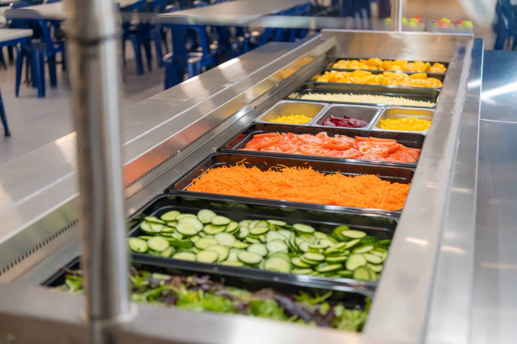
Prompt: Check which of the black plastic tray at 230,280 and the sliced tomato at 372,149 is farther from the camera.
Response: sliced tomato

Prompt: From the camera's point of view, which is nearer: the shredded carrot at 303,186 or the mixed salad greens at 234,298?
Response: mixed salad greens

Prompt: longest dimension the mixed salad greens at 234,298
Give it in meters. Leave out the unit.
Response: 0.46

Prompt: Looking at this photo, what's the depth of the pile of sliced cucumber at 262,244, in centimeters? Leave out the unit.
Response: 140

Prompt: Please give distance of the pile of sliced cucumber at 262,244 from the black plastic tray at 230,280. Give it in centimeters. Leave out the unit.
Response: 13

